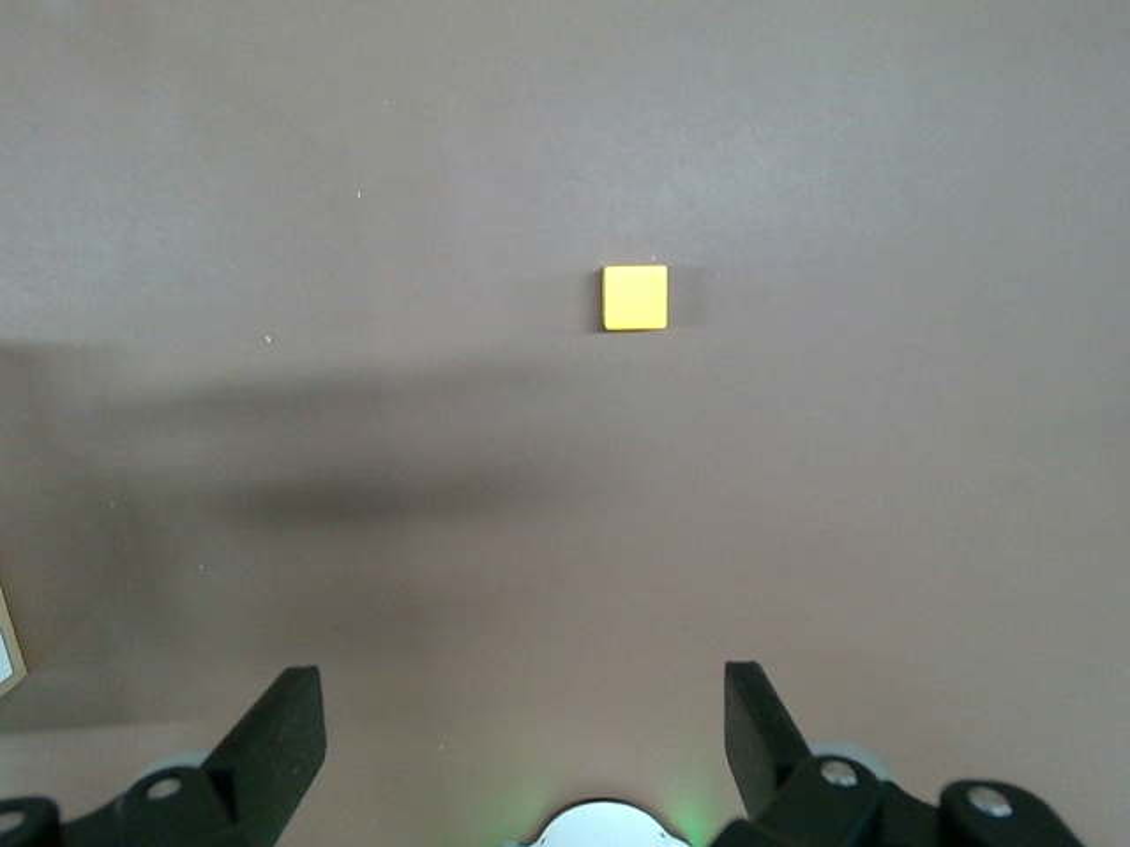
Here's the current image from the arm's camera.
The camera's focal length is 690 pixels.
Does the block fit in 3 cm of space side to side?
(1) Yes (2) No
Answer: 2
How far from the camera would you say the block is?
(1) 57.2 cm (2) 27.4 cm
Answer: 1
